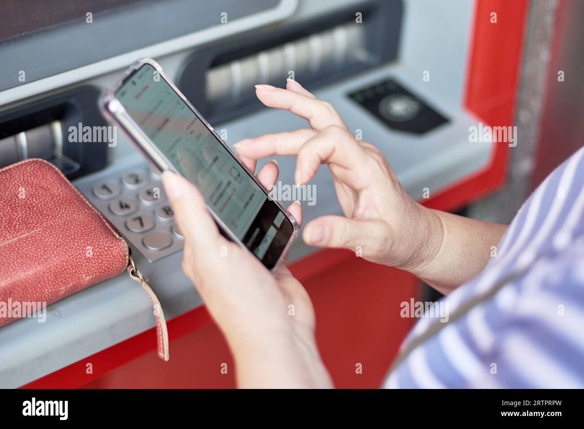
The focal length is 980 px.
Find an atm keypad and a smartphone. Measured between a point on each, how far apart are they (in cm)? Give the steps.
Atm keypad: at (139, 212), depth ≈ 75.8 cm
Smartphone: at (198, 160), depth ≈ 63.5 cm
Gap in the image plane ≈ 6.6 cm
Depth gap = 75.8 − 63.5 = 12.3 cm
Straight-line distance = √(gap in the image plane² + depth gap²) = √(6.6² + 12.3²) = 14.0 cm
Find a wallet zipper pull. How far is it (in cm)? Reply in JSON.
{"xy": [156, 307], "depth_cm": 67.6}
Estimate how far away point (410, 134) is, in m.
0.893
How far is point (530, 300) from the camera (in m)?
0.487
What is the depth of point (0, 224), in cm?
66.4
